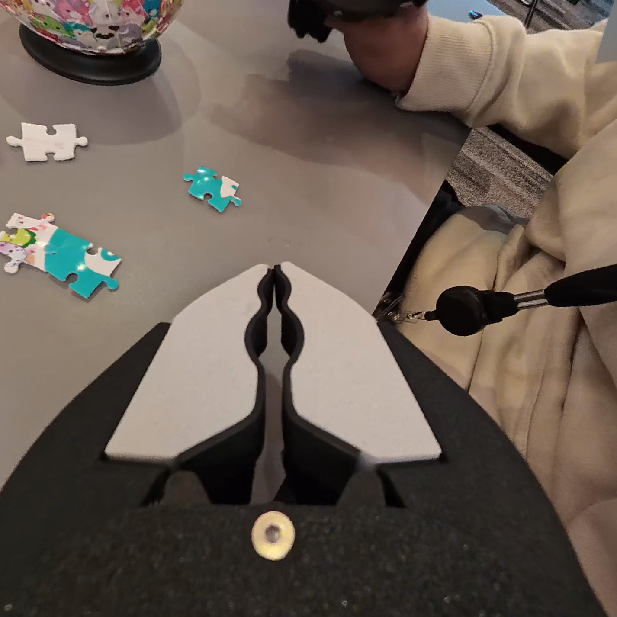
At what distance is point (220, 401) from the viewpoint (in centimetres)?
7.3

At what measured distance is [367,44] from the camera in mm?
270

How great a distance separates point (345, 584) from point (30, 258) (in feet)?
0.639

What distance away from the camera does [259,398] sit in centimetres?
7.4

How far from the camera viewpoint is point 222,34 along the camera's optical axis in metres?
0.285

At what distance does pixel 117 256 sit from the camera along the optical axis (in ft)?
0.586

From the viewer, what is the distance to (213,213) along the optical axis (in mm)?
215

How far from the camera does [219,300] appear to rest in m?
0.102

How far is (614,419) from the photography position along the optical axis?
0.227m

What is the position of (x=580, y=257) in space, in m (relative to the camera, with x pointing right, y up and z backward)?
(0.187, 0.036, -0.259)

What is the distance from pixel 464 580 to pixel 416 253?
325mm

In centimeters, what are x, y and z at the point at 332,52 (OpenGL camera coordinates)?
(2.2, 25.1, -33.2)

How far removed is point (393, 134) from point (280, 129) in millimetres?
110

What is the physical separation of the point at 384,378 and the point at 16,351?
0.541ft

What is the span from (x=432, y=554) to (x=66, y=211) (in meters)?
0.218

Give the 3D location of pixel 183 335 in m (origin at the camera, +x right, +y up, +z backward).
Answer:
(-0.033, -0.007, -0.088)

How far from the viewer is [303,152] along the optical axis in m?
0.265
